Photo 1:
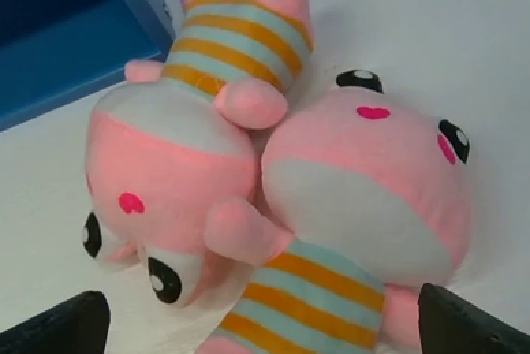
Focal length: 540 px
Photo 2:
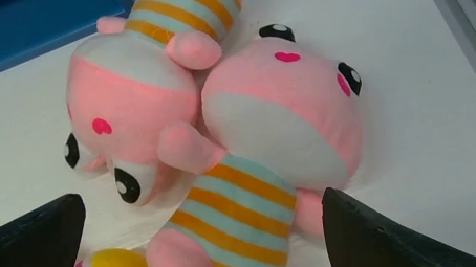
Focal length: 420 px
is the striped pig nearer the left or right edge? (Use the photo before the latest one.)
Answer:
left
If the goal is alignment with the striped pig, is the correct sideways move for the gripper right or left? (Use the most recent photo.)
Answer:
left
